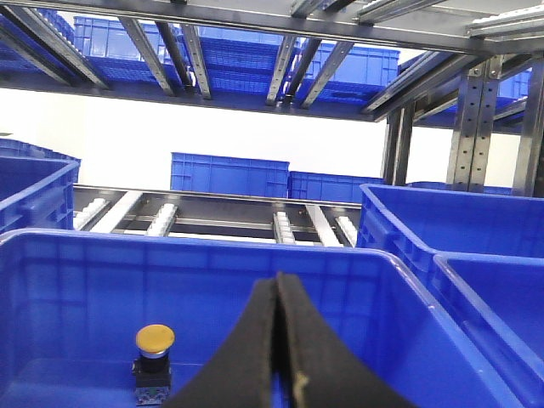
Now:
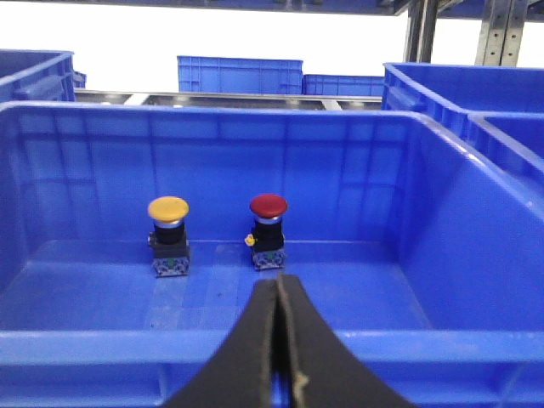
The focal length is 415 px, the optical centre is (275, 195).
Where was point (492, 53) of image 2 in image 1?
[462, 168]
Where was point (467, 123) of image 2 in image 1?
[433, 263]
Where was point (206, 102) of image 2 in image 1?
[196, 202]
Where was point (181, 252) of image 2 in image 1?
[163, 381]
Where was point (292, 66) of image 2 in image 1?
[279, 167]
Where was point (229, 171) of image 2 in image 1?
[216, 297]
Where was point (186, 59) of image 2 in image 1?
[180, 156]
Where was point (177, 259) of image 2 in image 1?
[158, 388]
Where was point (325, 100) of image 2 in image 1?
[309, 204]
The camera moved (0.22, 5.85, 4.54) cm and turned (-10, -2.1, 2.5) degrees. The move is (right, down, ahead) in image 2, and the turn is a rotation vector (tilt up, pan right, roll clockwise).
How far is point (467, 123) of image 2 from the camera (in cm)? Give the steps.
Same point in image 1: (433, 263)
Lens distortion: small
Without the rotation = (433, 263) rotated by (10, 2.1, -2.5) degrees = (450, 183)
Shift in y = 183 - 123 = 60 px
Pixels from centre = 183 - 195 = -12 px
Depth = (focal length * move down - pixels from centre * move ahead) / shift = (415 * 5.85 - (-12) * 4.54) / 60 = (2427.75 - (-54.48)) / 60 = 2482.23 / 60 = 41.4 cm
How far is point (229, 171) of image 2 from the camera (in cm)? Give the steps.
Same point in image 1: (216, 297)
Lens distortion: small
Without the rotation = (216, 297) rotated by (10, 2.1, -2.5) degrees = (236, 224)
Shift in y = 224 - 171 = 53 px
Pixels from centre = 224 - 195 = 29 px
Depth = (focal length * move down - pixels from centre * move ahead) / shift = (415 * 5.85 - 29 * 4.54) / 53 = (2427.75 - 131.66) / 53 = 2296.09 / 53 = 43.3 cm
